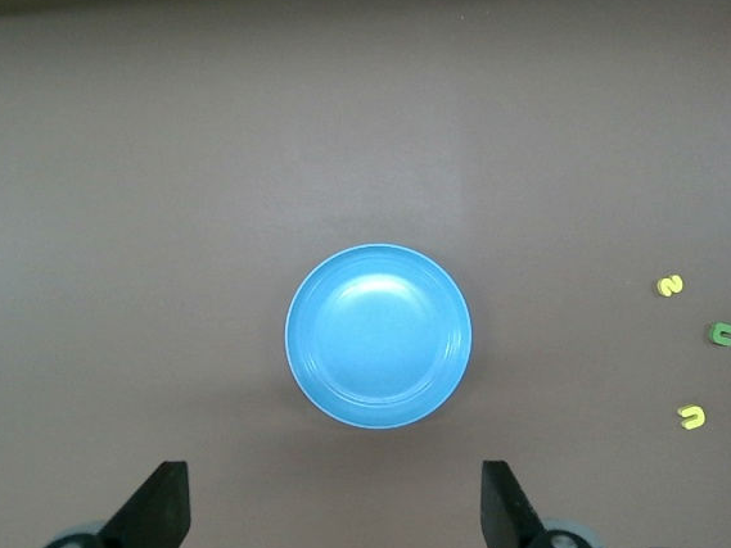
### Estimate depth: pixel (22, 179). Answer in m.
0.550 m

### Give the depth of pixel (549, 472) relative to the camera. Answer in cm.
55.1 cm

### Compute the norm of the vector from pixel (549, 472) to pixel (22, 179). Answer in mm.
672 mm

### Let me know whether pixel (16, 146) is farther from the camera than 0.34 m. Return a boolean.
True

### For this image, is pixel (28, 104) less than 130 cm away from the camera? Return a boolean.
True

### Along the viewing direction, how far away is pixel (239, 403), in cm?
55.0 cm

